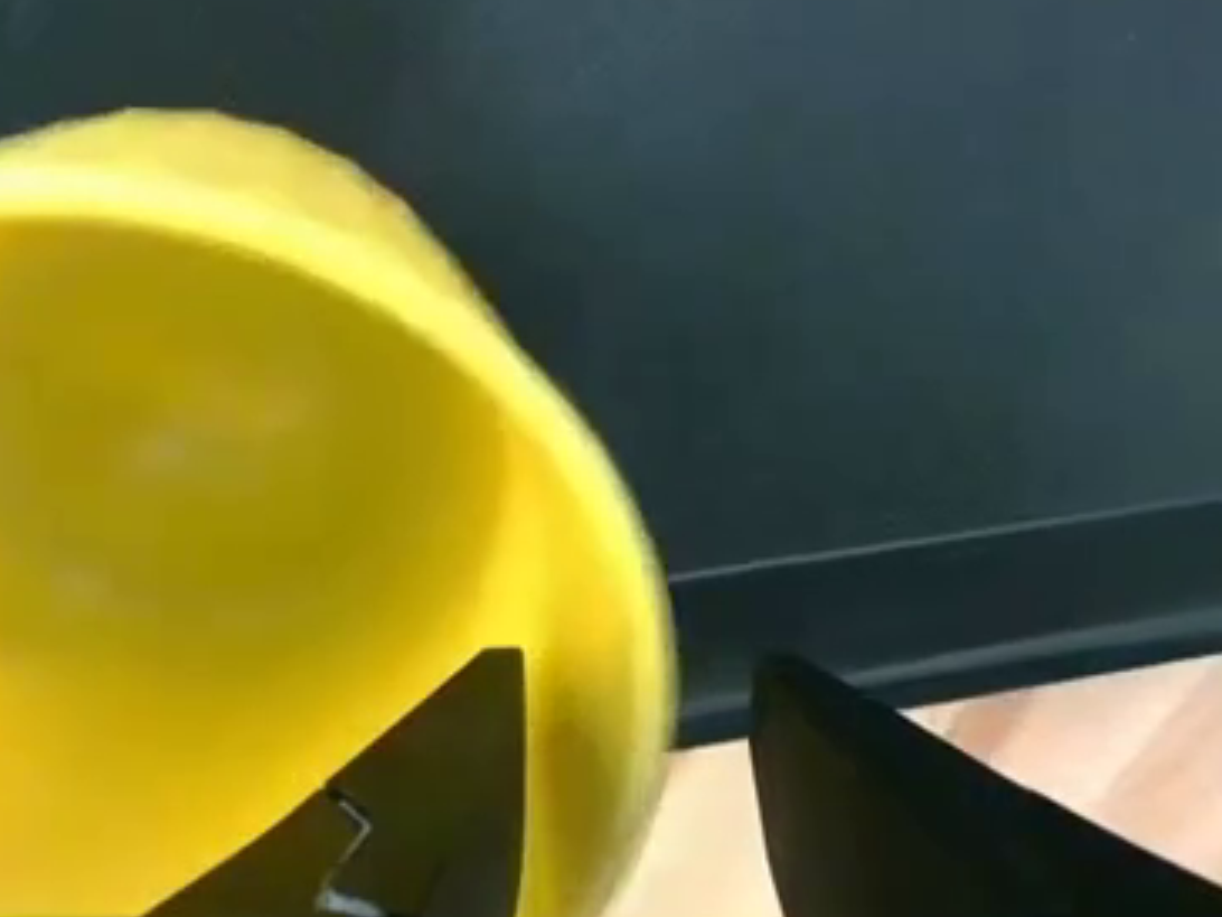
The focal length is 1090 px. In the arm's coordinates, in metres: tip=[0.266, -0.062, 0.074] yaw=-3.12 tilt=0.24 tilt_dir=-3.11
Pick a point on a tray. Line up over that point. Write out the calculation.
Tray: at (1022, 216)
Going straight down, the gripper lands at: (643, 696)
Offset right in the picture ≈ 0.105 m
Offset up in the picture ≈ 0.038 m
Picture right, in the arm's axes = (cos(yaw), sin(yaw)) = (cos(-3.12), sin(-3.12)) = (-1.000, -0.022)
Picture up, in the arm's axes = (-sin(yaw), cos(yaw)) = (0.022, -1.000)
Move = offset right · picture right + offset up · picture up = 0.105 · (-1.000, -0.022) + 0.038 · (0.022, -1.000) = (-0.104, -0.040) m
Goal = tip + move = (0.266, -0.062) + (-0.104, -0.040) = (0.162, -0.102) m
Distance to move = √((-0.104)² + (-0.040)²) = 0.111 m
Lined up to begin with (within 0.02 m)? 0.111 ≥ 0.02, so no
